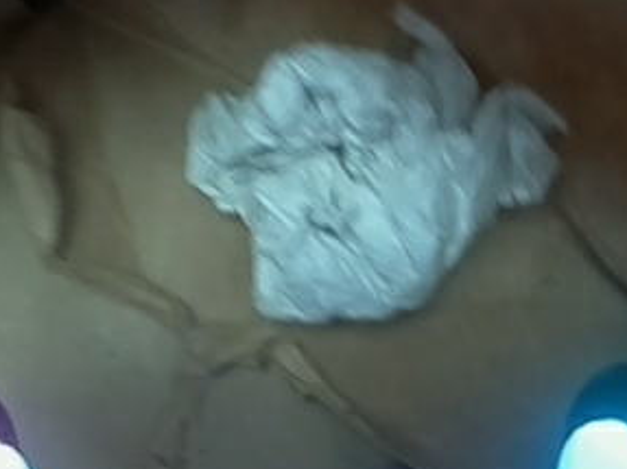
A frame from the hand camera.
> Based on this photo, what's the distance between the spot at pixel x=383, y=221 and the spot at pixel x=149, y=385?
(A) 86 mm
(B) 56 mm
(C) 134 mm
B
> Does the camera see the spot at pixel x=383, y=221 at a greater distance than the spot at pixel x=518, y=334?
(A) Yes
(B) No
B
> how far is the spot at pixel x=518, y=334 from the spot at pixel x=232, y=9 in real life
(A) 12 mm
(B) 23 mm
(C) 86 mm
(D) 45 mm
C
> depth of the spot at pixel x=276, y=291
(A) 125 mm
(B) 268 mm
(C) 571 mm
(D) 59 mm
A
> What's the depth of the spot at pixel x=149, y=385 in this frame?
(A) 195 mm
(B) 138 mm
B
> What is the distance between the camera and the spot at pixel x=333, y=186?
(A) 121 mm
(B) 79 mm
A
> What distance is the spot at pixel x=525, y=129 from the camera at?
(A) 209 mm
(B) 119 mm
B
